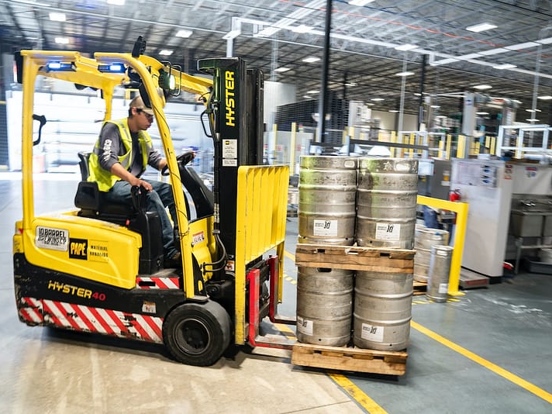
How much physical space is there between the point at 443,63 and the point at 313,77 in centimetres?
1253

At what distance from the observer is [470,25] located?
14.9m

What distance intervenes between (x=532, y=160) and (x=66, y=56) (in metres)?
7.84

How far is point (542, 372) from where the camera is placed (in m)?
3.86

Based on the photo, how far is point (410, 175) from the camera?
3.50 metres

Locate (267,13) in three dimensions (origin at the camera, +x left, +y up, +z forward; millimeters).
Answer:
(281, 6632, 14692)

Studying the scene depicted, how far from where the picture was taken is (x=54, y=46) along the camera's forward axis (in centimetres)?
2312

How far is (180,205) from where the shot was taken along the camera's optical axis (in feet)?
11.3

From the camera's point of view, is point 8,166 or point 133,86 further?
point 8,166

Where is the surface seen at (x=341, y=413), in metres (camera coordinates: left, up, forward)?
(-0.46, -1.45, 3.02)

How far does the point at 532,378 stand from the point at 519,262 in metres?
4.47

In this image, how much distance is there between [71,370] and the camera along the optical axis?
136 inches

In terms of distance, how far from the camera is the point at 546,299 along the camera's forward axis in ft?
19.8

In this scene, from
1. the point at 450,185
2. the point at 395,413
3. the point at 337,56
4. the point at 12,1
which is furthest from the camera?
the point at 337,56

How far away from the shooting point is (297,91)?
101 feet

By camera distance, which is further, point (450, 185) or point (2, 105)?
point (2, 105)

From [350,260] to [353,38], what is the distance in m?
12.0

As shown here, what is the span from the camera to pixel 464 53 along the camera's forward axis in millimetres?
19154

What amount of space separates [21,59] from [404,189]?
332cm

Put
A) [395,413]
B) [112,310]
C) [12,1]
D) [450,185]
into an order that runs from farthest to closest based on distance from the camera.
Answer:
[12,1]
[450,185]
[112,310]
[395,413]

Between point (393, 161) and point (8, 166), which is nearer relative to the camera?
point (393, 161)

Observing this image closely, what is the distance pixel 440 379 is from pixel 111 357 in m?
2.82

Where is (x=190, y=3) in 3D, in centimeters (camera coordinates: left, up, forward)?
(285, 676, 1420)
